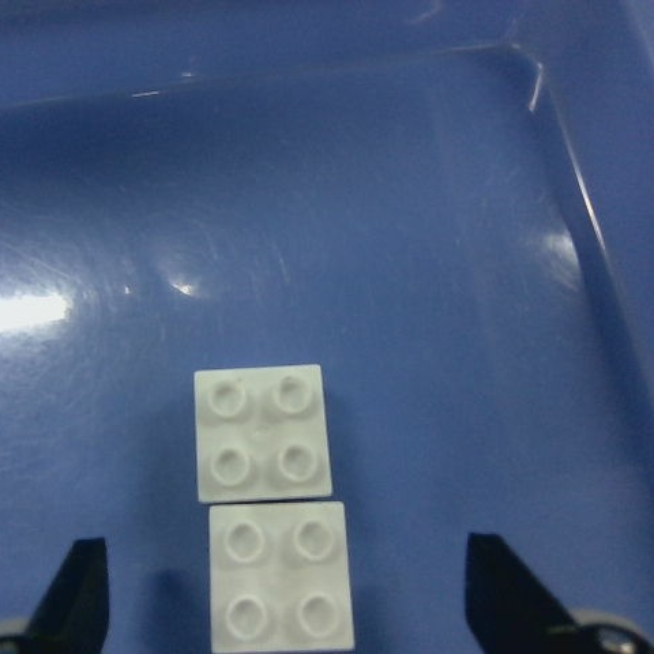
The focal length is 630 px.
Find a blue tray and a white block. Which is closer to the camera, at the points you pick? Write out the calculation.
Blue tray: at (408, 196), depth: about 19.5 cm
White block: at (278, 555), depth: about 14.8 cm
Depths: 14.8 < 19.5
Answer: white block
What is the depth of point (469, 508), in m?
0.17
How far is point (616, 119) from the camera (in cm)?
18.2
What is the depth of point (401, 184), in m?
0.20
